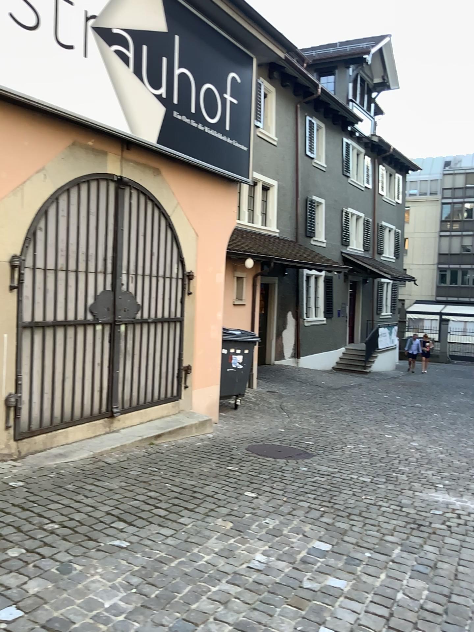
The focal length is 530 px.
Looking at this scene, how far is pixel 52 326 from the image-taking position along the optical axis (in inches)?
190

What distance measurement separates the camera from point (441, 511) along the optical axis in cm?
402

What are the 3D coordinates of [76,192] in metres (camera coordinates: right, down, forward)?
(-1.51, -1.10, 4.98)

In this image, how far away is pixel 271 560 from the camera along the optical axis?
2.97 metres

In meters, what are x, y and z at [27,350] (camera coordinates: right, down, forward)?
(-1.85, 0.37, 4.64)

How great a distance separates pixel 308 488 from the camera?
435cm

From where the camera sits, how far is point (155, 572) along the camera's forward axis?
8.89ft

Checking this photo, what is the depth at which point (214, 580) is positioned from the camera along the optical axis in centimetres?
269

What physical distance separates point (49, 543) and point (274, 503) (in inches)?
65.9

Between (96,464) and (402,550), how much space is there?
8.30 feet

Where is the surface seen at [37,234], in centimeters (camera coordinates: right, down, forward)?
(-176, -66, 464)

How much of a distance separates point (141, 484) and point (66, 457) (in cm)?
91

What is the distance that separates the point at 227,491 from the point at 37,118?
3509 mm

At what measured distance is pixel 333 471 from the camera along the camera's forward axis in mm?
4887

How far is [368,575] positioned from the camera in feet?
9.54

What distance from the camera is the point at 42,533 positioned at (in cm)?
303
